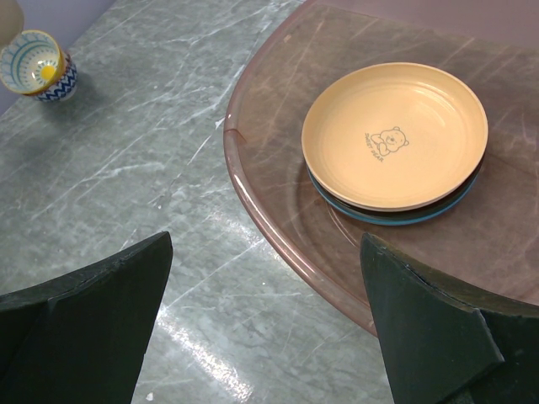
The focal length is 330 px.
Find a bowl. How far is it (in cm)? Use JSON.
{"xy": [396, 134], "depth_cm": 39.4}
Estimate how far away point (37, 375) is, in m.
0.07
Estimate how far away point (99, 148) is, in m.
0.58
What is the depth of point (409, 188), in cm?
35.8
